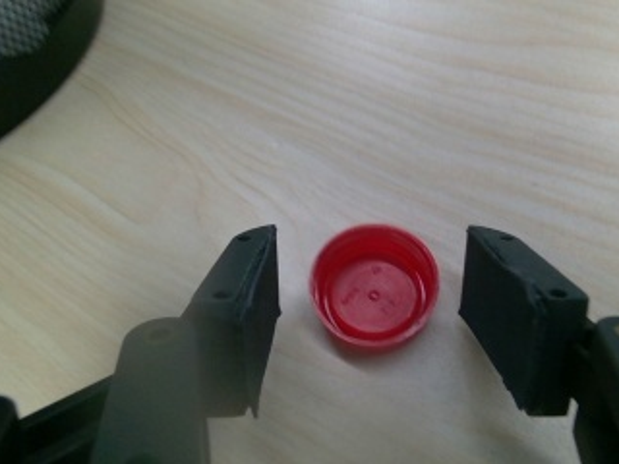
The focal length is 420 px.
Need the farther of point <6, 130> and the red bottle cap at <374, 285> from the camera.
Point <6, 130>.
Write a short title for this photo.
Red cap between gripper fingers
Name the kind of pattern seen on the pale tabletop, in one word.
Woodgrain
Find the distance between point <418, 173> and the camera.
5.3 inches.
How far into the scene is point <0, 159>, counting from the camera?
6.7 inches.
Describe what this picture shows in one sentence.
A red plastic bottle cap lies open side up on a pale wooden surface between two dark gripper fingers, with part of a dark object in the top left corner.
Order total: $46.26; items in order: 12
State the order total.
The order total is $46.26.
